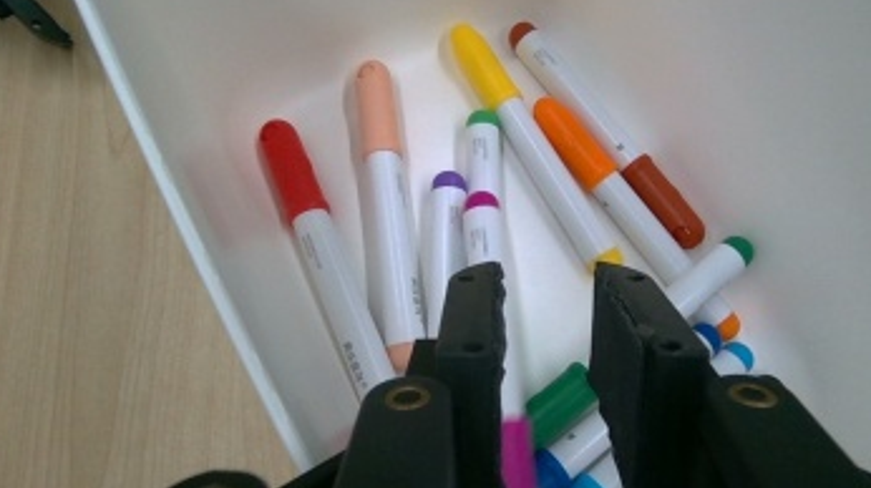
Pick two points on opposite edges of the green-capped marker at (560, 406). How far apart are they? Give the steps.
Actual span ≈ 1.8 cm
Edge pixels: (544, 387), (575, 424)
Span in the image = √((575 − 544)² + (424 − 387)²) = 48 px
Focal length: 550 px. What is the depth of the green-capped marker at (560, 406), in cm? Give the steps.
Distance from the camera = focal length × actual span / span in the image = 550 × 1.8 / 48 = 20.6 cm
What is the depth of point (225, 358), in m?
0.210
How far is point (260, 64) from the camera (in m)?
0.210
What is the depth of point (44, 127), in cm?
22.3
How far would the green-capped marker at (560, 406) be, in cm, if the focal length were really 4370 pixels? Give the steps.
Distance from the camera = focal length × actual span / span in the image = 4370 × 1.8 / 48 = 163.9 cm
